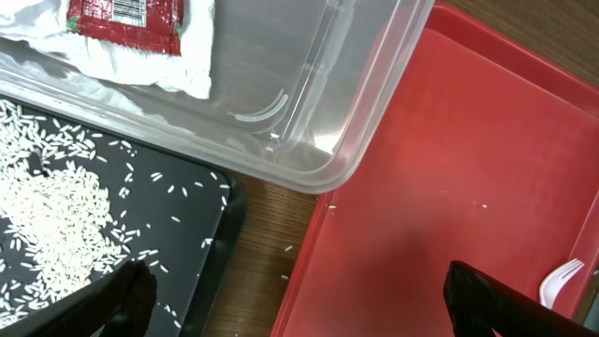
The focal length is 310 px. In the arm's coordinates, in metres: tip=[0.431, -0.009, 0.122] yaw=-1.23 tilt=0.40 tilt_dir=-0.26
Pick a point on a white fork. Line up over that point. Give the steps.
White fork: pixel (554, 282)
Spot straight below the gripper: (256, 191)
Error right in the picture ≈ 0.294 m
Error up in the picture ≈ -0.101 m
Picture right, in the arm's axes = (cos(yaw), sin(yaw)) = (cos(-1.23), sin(-1.23)) = (0.334, -0.942)
Picture up, in the arm's axes = (-sin(yaw), cos(yaw)) = (0.942, 0.334)
Move = error right × picture right + error up × picture up = 0.294 × (0.334, -0.942) + (-0.101) × (0.942, 0.334) = (0.003, -0.311) m
Goal = tip + move = (0.431, -0.009) + (0.003, -0.311) = (0.434, -0.320) m
Length of the move = √(0.003² + (-0.311)²) = 0.311 m
Lined up before the move (within 0.02 m)? 0.311 ≥ 0.02, so no
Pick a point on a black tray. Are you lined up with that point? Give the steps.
Black tray: pixel (190, 285)
Spot straight below the gripper: (256, 191)
Error right in the picture ≈ -0.049 m
Error up in the picture ≈ -0.069 m
Picture right, in the arm's axes = (cos(yaw), sin(yaw)) = (cos(-1.23), sin(-1.23)) = (0.334, -0.942)
Picture up, in the arm's axes = (-sin(yaw), cos(yaw)) = (0.942, 0.334)
Move = error right × picture right + error up × picture up = -0.049 × (0.334, -0.942) + (-0.069) × (0.942, 0.334) = (-0.081, 0.023) m
Goal = tip + move = (0.431, -0.009) + (-0.081, 0.023) = (0.350, 0.014) m
Length of the move = √((-0.081)² + 0.023²) = 0.084 m
Lined up (within 0.02 m)? 0.084 ≥ 0.02, so no
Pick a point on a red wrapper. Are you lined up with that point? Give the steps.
Red wrapper: pixel (138, 23)
Spot straight below the gripper: (256, 191)
Error right in the picture ≈ -0.069 m
Error up in the picture ≈ 0.105 m
Picture right, in the arm's axes = (cos(yaw), sin(yaw)) = (cos(-1.23), sin(-1.23)) = (0.334, -0.942)
Picture up, in the arm's axes = (-sin(yaw), cos(yaw)) = (0.942, 0.334)
Move = error right × picture right + error up × picture up = -0.069 × (0.334, -0.942) + 0.105 × (0.942, 0.334) = (0.076, 0.100) m
Goal = tip + move = (0.431, -0.009) + (0.076, 0.100) = (0.507, 0.091) m
Length of the move = √(0.076² + 0.100²) = 0.126 m
Lined up (within 0.02 m)? 0.126 ≥ 0.02, so no
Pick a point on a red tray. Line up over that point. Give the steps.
Red tray: pixel (471, 188)
Spot straight below the gripper: (256, 191)
Error right in the picture ≈ 0.187 m
Error up in the picture ≈ -0.004 m
Picture right, in the arm's axes = (cos(yaw), sin(yaw)) = (cos(-1.23), sin(-1.23)) = (0.334, -0.942)
Picture up, in the arm's axes = (-sin(yaw), cos(yaw)) = (0.942, 0.334)
Move = error right × picture right + error up × picture up = 0.187 × (0.334, -0.942) + (-0.004) × (0.942, 0.334) = (0.059, -0.177) m
Goal = tip + move = (0.431, -0.009) + (0.059, -0.177) = (0.490, -0.186) m
Length of the move = √(0.059² + (-0.177)²) = 0.187 m
Lined up before the move (within 0.02 m)? 0.187 ≥ 0.02, so no
